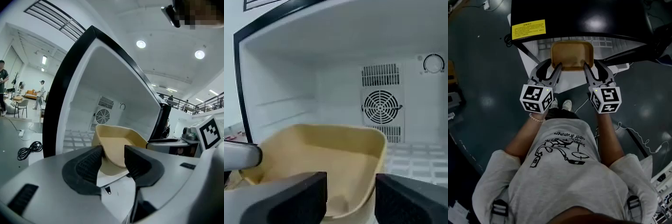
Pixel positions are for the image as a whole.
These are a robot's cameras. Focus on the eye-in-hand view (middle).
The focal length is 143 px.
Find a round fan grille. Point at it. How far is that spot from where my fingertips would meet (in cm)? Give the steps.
Where the fingertips would meet: at (341, 172), depth ~ 10.7 cm
Round fan grille: at (379, 105), depth ~ 33.0 cm
Ahead = object depth - fingertip depth = 33.0 - 10.7 = 22.3 cm
Right of the fingertips ~ 7.5 cm
Down from the fingertips ~ -5.2 cm
Distance = sqrt(ahead**2 + right**2 + down**2) = sqrt(22.3**2 + 7.5**2 + (-5.2)**2) = 24.1 cm
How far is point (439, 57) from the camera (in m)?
0.27
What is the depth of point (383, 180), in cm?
9.3
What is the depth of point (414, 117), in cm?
31.6
